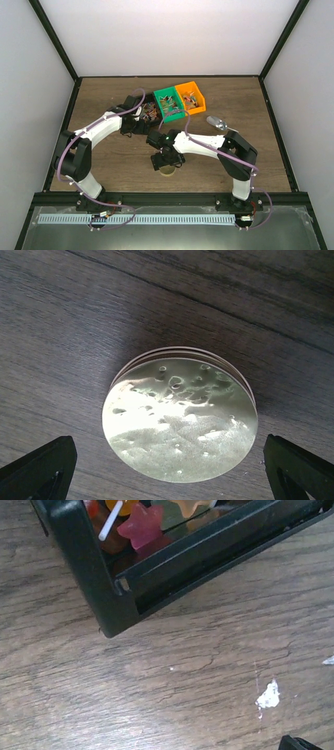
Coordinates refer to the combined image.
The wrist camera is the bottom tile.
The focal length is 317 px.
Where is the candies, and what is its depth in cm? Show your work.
Position in the image: (141, 523)
Endpoints: (129, 539), (162, 506)
Size in the image = √((162 - 129)² + (539 - 506)²) = 47 px
Physical size ≈ 2.0 cm
Depth = focal length · physical size / size in the image = 317 · 2.0 / 47 = 13.5 cm
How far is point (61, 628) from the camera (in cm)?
15.1
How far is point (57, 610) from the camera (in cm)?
14.9
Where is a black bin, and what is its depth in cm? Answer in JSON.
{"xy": [85, 568], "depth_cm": 8.8}
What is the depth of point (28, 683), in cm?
15.2
